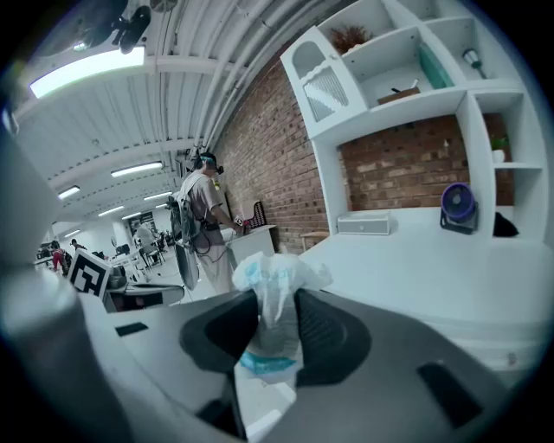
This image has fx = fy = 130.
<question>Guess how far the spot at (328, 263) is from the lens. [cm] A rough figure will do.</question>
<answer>About 41 cm.</answer>
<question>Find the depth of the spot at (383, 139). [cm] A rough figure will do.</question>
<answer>Roughly 54 cm from the viewpoint.</answer>
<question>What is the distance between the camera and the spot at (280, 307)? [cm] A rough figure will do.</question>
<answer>Around 9 cm.</answer>
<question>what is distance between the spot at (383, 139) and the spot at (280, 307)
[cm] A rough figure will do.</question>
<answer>Around 91 cm, point to point.</answer>
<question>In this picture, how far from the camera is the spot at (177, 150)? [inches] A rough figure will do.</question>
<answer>Looks like 98 in.</answer>
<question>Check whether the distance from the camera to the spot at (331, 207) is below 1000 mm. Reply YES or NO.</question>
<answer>YES</answer>
